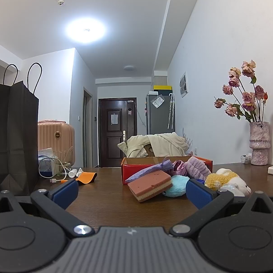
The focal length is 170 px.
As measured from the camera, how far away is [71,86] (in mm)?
2966

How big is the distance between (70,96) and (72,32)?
1205 millimetres

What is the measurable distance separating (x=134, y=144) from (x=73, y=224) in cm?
138.2

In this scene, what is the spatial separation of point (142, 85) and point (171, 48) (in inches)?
90.87

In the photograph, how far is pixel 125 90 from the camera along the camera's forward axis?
5101 millimetres

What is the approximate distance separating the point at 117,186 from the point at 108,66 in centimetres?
399.5

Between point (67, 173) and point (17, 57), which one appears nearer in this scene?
point (67, 173)

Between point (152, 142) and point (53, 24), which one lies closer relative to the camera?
point (152, 142)

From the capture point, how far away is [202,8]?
55.31 inches

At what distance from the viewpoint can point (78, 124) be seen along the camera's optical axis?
11.283ft

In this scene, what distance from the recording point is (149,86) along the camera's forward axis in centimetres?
508.1

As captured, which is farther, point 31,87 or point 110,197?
point 31,87

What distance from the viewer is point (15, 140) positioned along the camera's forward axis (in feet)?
1.247

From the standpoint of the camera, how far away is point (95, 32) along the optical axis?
247.1 cm

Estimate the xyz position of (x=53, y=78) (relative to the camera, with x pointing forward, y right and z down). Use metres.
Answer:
(2.893, -1.630, -1.156)

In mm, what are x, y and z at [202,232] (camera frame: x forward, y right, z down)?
(54, 26, 37)

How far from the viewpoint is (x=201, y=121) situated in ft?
6.347
